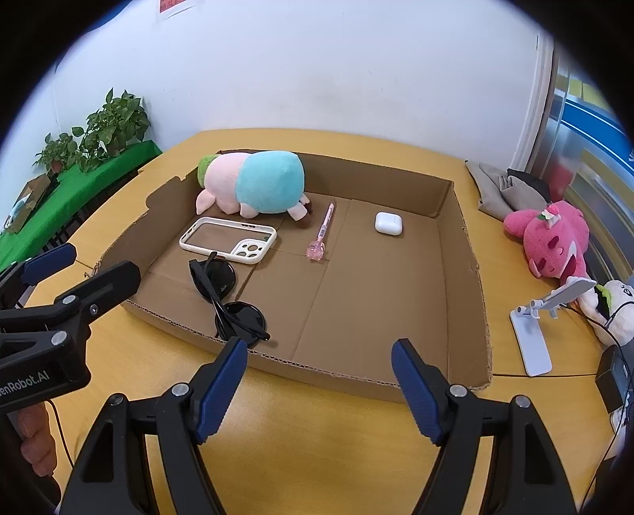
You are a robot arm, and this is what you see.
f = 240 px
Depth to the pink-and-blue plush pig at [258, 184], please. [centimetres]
31.8 cm
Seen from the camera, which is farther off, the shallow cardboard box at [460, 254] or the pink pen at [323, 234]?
the pink pen
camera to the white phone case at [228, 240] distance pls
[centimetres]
34.6 cm
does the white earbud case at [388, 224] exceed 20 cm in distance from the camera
yes
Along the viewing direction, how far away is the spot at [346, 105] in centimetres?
69.5 cm
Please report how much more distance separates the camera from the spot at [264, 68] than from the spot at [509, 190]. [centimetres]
18.9 cm
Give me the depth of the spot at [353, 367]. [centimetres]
23.3 cm
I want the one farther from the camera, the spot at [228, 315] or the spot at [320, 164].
the spot at [320, 164]
